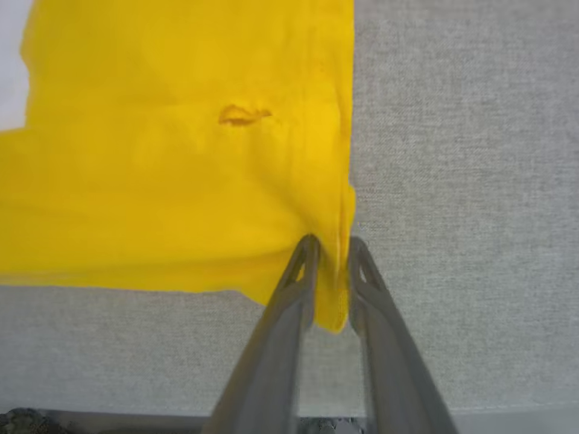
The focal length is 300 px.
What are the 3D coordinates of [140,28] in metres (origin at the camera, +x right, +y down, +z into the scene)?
(-0.060, -0.076, 0.124)

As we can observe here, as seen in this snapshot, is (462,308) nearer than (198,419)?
Yes

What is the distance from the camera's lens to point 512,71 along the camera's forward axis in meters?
0.11

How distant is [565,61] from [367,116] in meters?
0.09

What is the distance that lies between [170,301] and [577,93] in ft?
0.64

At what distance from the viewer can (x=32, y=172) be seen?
0.13 meters

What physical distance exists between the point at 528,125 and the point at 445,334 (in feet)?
0.31

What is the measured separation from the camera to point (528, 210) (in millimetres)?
113

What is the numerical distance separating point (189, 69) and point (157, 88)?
0.050 ft

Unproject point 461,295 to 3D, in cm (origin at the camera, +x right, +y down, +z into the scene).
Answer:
(7.2, 3.3, 11.9)

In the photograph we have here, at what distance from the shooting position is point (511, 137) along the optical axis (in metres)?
0.11

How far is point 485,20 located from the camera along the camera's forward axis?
11.3 cm

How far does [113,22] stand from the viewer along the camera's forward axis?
12.6cm

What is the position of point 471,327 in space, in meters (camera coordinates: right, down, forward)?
(0.078, 0.047, 0.120)

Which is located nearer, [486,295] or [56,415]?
[486,295]

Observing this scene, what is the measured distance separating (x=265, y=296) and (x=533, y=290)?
11.3cm

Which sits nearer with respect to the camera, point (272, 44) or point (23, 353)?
point (272, 44)

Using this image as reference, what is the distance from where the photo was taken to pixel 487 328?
0.392 feet

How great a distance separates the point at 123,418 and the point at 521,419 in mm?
195

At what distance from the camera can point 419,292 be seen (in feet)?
0.40

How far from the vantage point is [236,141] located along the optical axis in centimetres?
11.8
